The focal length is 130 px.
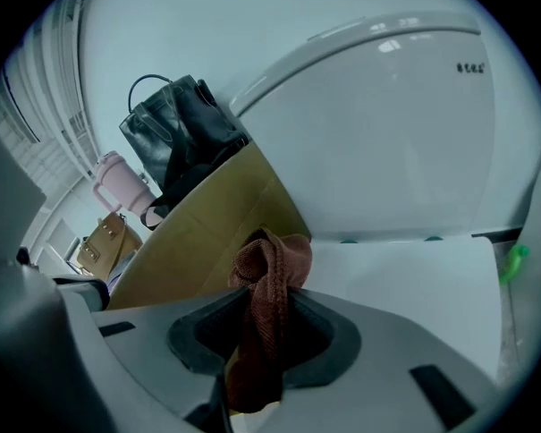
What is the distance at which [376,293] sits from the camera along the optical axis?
14.5cm

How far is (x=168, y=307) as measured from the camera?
2.20 inches

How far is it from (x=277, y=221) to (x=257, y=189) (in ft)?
0.368

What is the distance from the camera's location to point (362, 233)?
23.1 centimetres

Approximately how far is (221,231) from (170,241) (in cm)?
9.8

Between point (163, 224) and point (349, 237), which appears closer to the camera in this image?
point (163, 224)

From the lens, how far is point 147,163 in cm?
24.9

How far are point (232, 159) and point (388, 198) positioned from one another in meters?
0.304

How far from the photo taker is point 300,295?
0.082 m

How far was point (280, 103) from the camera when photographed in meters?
0.137

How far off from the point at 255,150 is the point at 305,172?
0.685 feet

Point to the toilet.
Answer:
(409,282)

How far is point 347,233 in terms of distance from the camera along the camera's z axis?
9.84 inches

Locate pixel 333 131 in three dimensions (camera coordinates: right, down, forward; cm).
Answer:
(7.6, -10.1, 13.9)

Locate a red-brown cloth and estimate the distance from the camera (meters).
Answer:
(271, 255), 0.102 meters

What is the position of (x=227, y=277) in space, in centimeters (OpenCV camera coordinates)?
(-8.9, 12.7, 25.8)

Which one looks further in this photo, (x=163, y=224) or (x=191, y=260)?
(x=191, y=260)

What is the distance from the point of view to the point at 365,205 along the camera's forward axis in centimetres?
18.9

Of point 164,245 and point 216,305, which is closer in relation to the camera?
point 216,305
